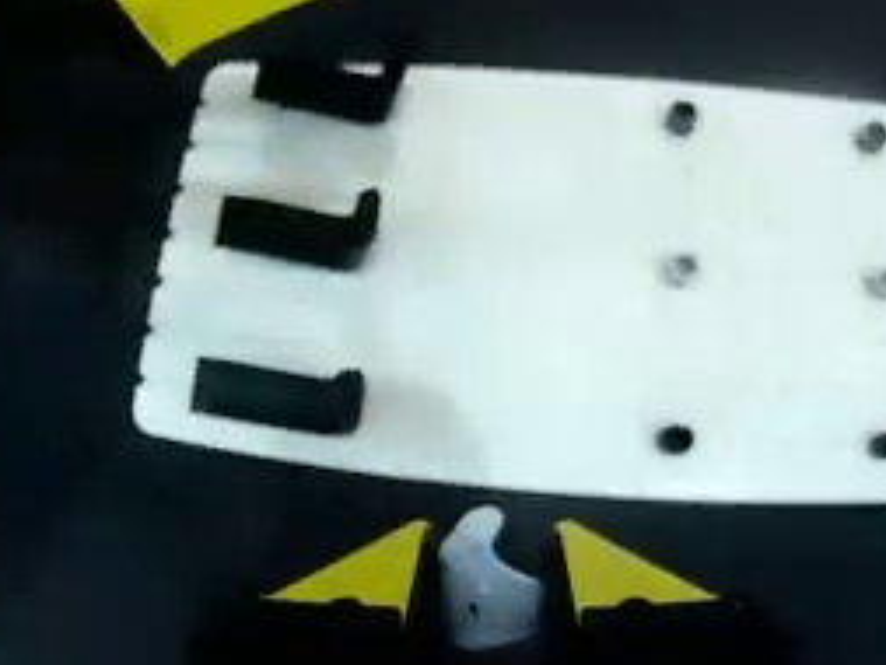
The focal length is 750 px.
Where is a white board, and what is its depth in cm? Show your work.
Location: (516, 327)
Opposite edges: (526, 492), (556, 76)
Apparent size = sqrt((556 - 526)**2 + (492 - 76)**2) = 417 px
Actual size ~ 15.7 cm
Distance from the camera = focal length * actual size / apparent size = 750 * 15.7 / 417 = 28.2 cm
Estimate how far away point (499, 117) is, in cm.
28.3
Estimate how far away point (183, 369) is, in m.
0.259
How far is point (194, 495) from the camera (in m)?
0.248
